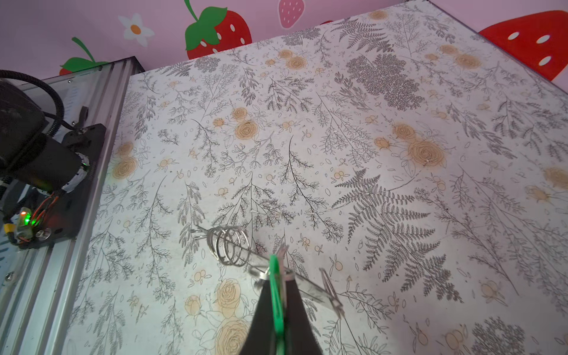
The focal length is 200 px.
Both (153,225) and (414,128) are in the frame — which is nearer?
(153,225)

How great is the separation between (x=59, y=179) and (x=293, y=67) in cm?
41.4

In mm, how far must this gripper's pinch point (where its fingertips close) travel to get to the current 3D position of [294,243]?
143

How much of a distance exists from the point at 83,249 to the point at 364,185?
1.228ft

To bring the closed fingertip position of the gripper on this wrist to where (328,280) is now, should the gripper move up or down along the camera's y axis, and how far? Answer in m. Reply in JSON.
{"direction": "down", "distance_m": 0.056}

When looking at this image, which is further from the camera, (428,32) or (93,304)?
(428,32)

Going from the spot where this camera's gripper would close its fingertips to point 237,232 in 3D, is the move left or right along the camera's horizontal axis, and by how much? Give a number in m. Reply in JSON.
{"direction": "left", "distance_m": 0.053}

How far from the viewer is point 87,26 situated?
0.425 meters

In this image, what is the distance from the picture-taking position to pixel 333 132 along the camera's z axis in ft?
1.003

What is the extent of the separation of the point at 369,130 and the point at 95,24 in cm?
59.5

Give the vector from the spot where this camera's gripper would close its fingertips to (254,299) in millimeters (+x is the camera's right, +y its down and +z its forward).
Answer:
(-26, 75, 116)

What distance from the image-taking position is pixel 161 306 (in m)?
0.216

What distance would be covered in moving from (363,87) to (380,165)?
15.2cm

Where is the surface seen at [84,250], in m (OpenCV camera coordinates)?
(-0.255, 0.095, 0.258)

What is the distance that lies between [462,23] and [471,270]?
1.602 feet

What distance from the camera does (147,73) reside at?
0.447 m

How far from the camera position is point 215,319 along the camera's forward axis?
0.205 meters

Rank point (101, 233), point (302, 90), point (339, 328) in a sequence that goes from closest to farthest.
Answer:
1. point (339, 328)
2. point (101, 233)
3. point (302, 90)

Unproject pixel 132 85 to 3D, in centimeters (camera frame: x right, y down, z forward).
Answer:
(-32.1, -17.7, 43.1)

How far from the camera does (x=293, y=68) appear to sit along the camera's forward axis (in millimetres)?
397

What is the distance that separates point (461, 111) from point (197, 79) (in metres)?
0.469

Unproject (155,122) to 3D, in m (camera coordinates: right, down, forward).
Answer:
(-0.230, -0.086, 0.364)

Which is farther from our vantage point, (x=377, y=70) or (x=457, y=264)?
(x=377, y=70)

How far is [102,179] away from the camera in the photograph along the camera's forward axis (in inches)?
12.35

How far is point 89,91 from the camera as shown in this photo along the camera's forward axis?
0.433m

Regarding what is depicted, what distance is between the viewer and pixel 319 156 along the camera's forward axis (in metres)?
0.288

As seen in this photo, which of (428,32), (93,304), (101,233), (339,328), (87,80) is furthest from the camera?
(87,80)
